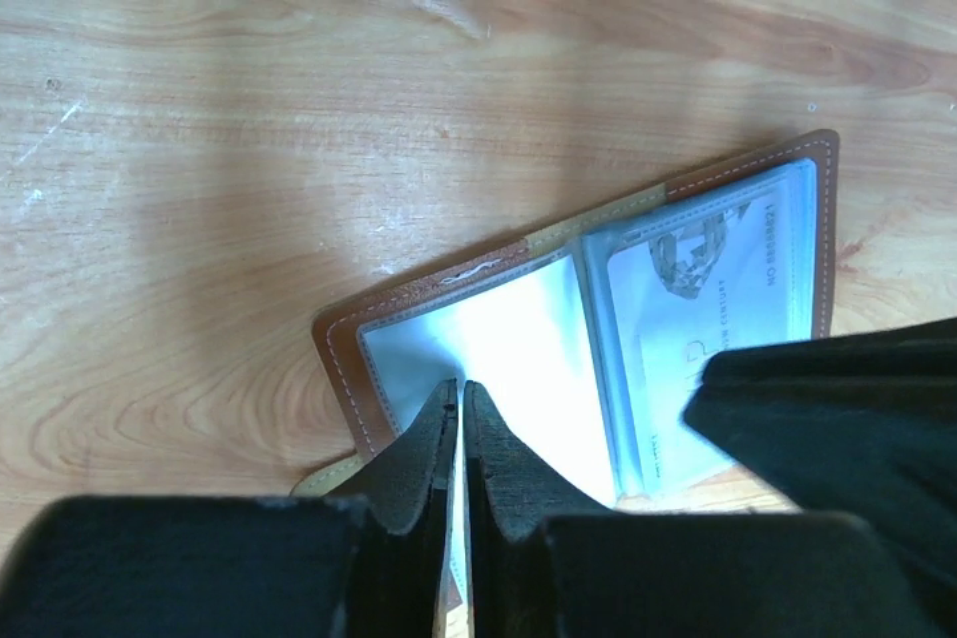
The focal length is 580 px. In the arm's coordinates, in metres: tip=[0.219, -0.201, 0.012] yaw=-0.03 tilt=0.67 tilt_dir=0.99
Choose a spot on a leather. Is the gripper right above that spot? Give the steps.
Leather: at (455, 278)
Going straight down, the gripper lands at: (448, 381)
Error right in the picture ≈ 0.001 m
Error up in the picture ≈ 0.029 m
Picture right, in the arm's axes = (cos(yaw), sin(yaw)) = (cos(-0.03), sin(-0.03)) = (1.000, -0.030)
Picture up, in the arm's axes = (-sin(yaw), cos(yaw)) = (0.030, 1.000)
Move = error right × picture right + error up × picture up = 0.001 × (1.000, -0.030) + 0.029 × (0.030, 1.000) = (0.002, 0.029) m
Goal = tip + move = (0.219, -0.201) + (0.002, 0.029) = (0.221, -0.172) m
Distance to move = √(0.002² + 0.029²) = 0.029 m
Lined up (within 0.02 m)? 0.029 ≥ 0.02, so no
